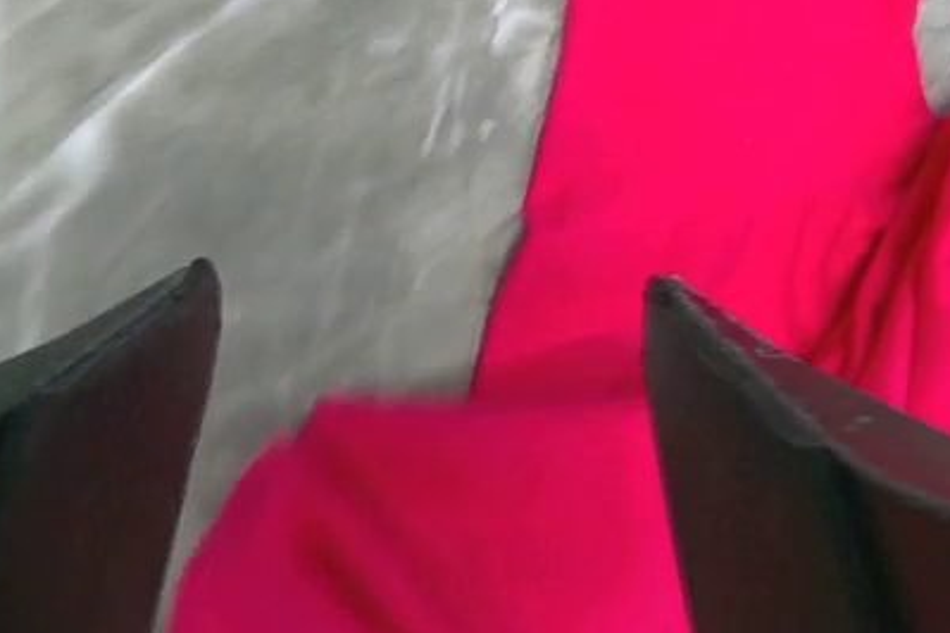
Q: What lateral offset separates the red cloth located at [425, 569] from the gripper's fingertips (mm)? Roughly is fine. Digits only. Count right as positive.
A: -6
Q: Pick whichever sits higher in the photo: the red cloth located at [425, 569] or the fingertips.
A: the fingertips
